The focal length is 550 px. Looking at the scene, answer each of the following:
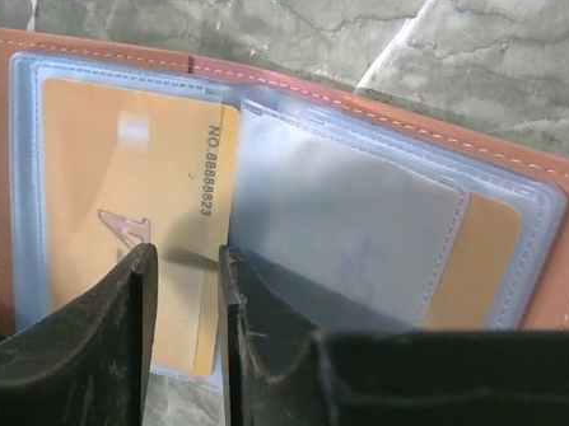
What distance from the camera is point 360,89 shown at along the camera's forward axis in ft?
0.412

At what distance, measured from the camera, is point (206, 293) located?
152mm

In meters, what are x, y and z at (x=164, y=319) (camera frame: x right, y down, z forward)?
(-0.035, 0.031, 0.158)

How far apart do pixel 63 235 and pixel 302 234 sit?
70mm

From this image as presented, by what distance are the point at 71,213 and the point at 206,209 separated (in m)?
0.040

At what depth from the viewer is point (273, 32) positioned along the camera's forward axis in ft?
0.438

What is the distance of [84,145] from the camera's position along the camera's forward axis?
0.458 feet

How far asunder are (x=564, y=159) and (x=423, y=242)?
0.030 meters

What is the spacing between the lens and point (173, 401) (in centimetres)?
20.7

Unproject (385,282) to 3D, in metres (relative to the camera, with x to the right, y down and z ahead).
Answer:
(0.022, 0.015, 0.128)

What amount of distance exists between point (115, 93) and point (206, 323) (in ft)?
0.224

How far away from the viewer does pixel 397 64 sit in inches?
4.70

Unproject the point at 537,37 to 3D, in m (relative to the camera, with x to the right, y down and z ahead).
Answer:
(0.045, -0.031, 0.104)

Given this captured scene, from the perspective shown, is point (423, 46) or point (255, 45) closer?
point (423, 46)

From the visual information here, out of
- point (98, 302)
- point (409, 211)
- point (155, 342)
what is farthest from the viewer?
point (155, 342)

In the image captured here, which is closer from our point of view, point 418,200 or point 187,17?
point 418,200

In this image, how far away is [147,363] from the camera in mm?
129

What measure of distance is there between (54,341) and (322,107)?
7.6cm

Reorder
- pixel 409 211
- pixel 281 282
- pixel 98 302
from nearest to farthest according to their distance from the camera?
pixel 98 302 < pixel 409 211 < pixel 281 282

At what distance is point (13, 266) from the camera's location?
0.512ft

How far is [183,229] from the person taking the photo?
0.478 ft

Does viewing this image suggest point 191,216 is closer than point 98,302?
No

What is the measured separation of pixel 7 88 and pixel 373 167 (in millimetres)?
95
